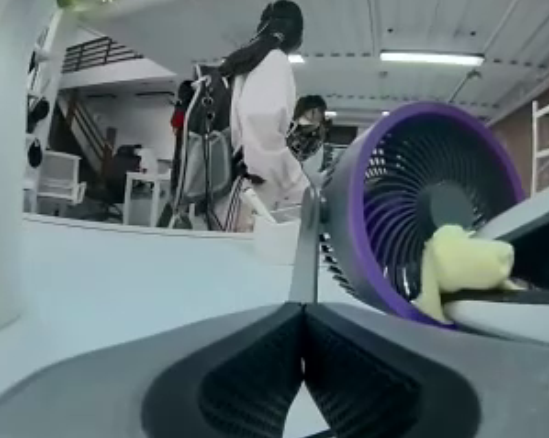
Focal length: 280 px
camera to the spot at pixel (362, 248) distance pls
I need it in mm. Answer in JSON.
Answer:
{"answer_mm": 148}
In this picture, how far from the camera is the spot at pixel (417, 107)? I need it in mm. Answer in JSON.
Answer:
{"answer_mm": 157}
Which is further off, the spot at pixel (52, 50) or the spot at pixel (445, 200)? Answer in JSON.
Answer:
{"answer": "spot at pixel (52, 50)"}
